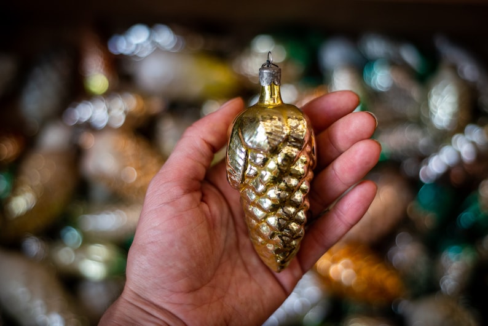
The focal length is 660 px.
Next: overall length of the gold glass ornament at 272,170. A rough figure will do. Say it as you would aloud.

Four inches

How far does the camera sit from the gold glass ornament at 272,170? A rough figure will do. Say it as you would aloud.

Twelve inches

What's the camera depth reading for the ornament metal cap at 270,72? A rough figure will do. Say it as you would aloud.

Twelve inches

